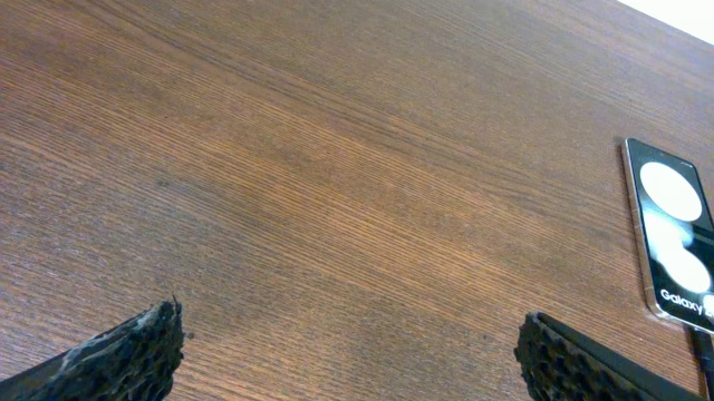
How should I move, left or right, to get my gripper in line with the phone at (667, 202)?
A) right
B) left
A) right
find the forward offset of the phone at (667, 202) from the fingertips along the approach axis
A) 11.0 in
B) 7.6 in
B) 7.6 in
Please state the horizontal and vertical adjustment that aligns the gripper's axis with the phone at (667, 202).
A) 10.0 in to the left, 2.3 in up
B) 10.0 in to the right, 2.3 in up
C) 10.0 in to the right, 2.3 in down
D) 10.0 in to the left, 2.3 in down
C) 10.0 in to the right, 2.3 in down
